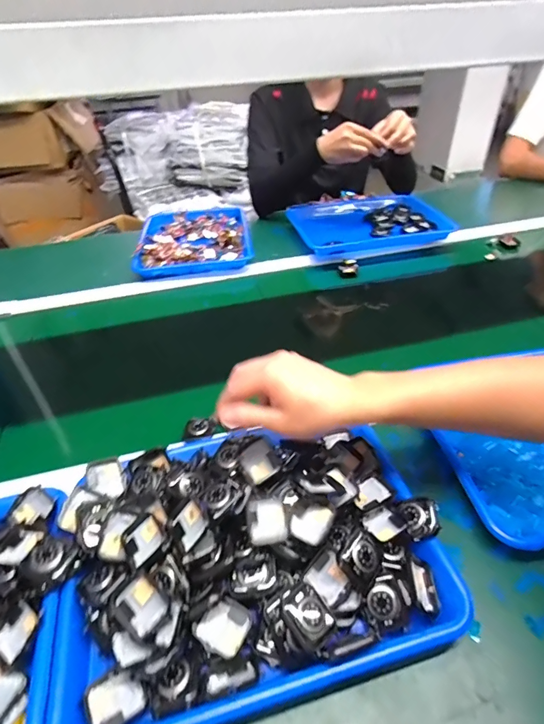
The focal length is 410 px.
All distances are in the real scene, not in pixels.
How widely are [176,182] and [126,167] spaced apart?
0.191 m

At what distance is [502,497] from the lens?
1.395ft

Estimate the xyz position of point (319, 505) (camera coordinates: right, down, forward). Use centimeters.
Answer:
(4.4, 13.4, 38.4)

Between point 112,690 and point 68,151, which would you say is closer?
point 112,690

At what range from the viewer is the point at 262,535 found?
0.352 m

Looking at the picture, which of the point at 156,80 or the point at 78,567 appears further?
the point at 78,567

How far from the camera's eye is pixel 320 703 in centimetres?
31.2

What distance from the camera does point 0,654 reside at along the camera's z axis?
0.328 m

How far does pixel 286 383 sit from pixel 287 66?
0.813 feet

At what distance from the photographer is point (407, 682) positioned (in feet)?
1.055

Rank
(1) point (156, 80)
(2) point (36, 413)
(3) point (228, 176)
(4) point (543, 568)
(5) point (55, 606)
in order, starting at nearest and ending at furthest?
(1) point (156, 80)
(5) point (55, 606)
(4) point (543, 568)
(2) point (36, 413)
(3) point (228, 176)

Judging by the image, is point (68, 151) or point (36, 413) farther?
point (68, 151)

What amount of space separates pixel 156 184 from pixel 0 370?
1.018 meters

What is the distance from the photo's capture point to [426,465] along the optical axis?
46.9cm

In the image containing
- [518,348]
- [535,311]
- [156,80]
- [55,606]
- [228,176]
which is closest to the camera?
[156,80]

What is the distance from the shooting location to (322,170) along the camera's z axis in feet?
3.618

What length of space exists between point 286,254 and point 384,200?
319 millimetres

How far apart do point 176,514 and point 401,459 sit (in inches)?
10.23

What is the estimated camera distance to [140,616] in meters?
0.334

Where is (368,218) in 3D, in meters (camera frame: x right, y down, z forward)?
(0.220, -0.329, 0.944)

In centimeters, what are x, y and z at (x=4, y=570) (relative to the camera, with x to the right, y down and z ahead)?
(-23.9, 18.7, 37.1)

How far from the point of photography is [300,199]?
1110mm

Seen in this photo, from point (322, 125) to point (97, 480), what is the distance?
1020 mm
